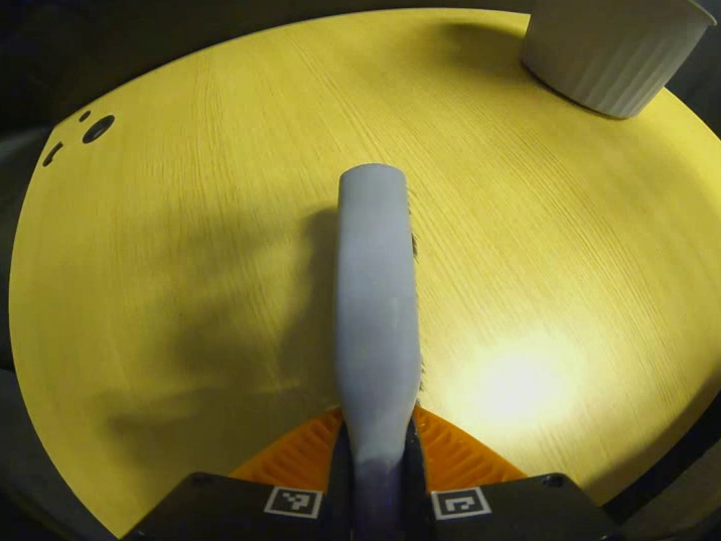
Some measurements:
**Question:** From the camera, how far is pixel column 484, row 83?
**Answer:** 25.8 centimetres

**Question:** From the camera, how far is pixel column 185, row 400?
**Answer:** 16.7 centimetres

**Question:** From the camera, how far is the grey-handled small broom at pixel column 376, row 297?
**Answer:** 12.6 centimetres

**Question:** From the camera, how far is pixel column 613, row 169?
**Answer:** 21.8 centimetres

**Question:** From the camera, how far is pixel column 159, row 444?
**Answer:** 15.5 centimetres

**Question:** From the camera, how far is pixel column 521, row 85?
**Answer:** 25.9 centimetres

